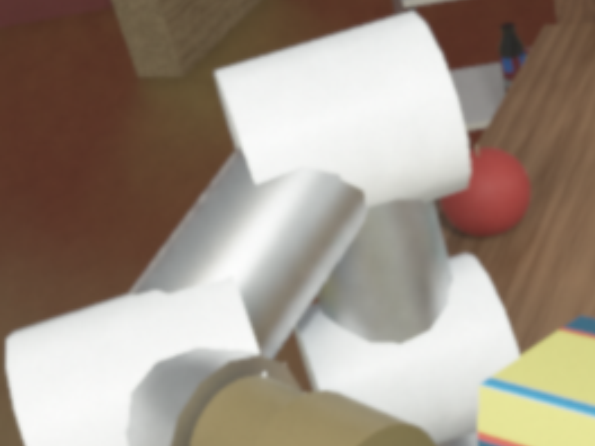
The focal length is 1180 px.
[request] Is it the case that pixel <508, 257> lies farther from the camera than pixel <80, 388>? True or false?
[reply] True
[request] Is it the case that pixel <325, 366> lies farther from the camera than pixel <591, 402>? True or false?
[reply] True
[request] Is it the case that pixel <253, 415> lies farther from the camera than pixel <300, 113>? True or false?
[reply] False
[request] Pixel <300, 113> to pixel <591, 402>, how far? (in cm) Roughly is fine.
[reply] 29 cm
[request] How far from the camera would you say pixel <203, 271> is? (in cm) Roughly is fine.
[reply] 59 cm
